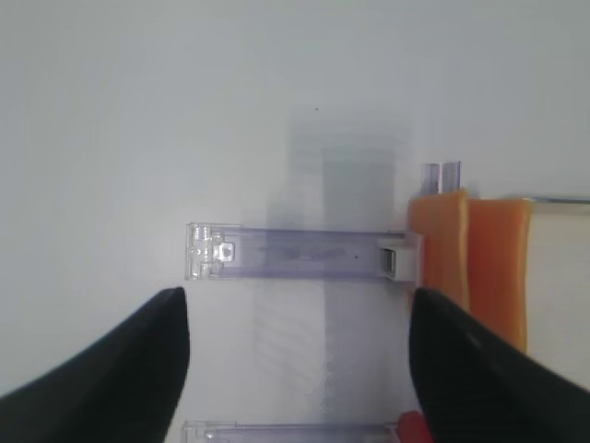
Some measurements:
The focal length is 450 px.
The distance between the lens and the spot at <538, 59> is 32.7 cm.
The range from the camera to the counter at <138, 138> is 31.5 cm.
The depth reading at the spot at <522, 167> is 33.0 cm.
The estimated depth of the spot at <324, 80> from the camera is 32.2 cm.
